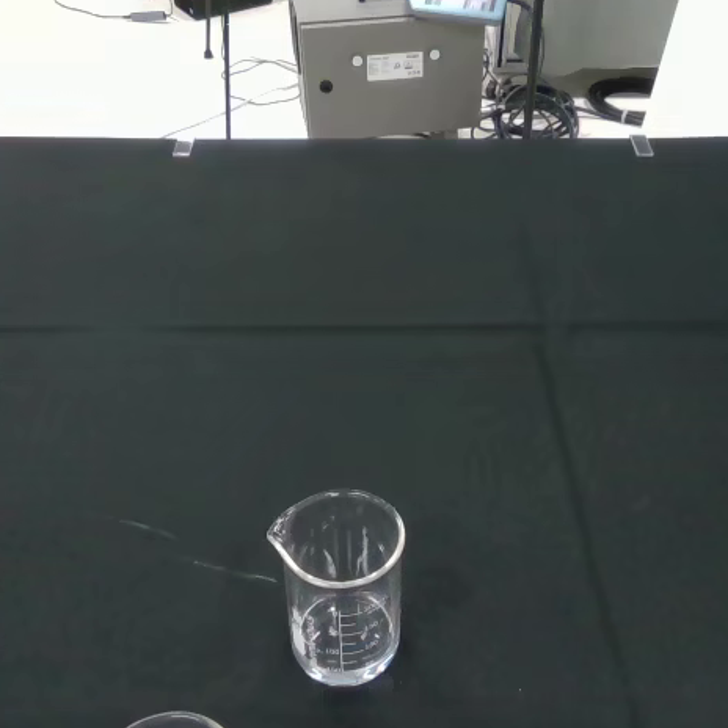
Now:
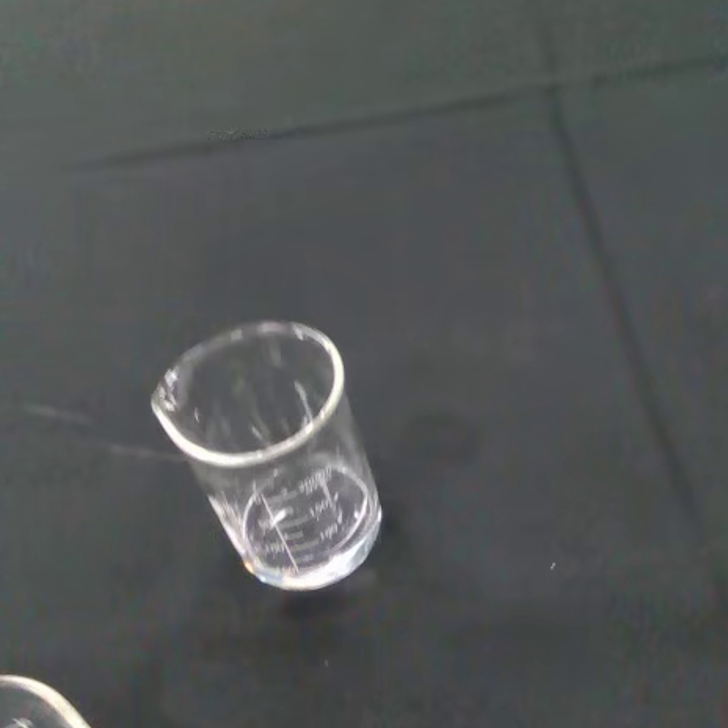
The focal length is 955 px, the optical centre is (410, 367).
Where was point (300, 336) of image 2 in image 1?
[378, 504]
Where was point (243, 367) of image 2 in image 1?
[325, 519]
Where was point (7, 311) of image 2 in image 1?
[108, 441]
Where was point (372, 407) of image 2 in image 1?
hidden
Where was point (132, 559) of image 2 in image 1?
[211, 649]
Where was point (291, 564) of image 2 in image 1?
[339, 665]
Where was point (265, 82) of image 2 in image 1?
[317, 284]
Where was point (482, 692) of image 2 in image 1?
out of view
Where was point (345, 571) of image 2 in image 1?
[370, 677]
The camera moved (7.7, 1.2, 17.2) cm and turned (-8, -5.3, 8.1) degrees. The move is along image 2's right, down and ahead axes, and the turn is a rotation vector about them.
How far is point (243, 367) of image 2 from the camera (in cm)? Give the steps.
In image 1: (325, 519)
Lens distortion: small
With the camera's turn undone = (325, 519) rotated by (8, 5.3, -8.1) degrees = (426, 389)
Disparity in x = 426 - 243 = 183 px
Pixels from centre = 426 - 410 = 16 px
Depth = (focal length · move right - pixels from centre · move ahead) / disparity = (955 · 7.7 - 16 · 17.2) / 183 = (7353.5 - 275.2) / 183 = 7078.3 / 183 = 38.7 cm
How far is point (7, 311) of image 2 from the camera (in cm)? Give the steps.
In image 1: (108, 441)
Lens distortion: small
With the camera's turn undone = (108, 441) rotated by (8, 5.3, -8.1) degrees = (207, 342)
Disparity in x = 207 - 7 = 200 px
Pixels from centre = 207 - 410 = -203 px
Depth = (focal length · move right - pixels from centre · move ahead) / disparity = (955 · 7.7 - (-203) · 17.2) / 200 = (7353.5 - (-3491.6)) / 200 = 10845.1 / 200 = 54.2 cm
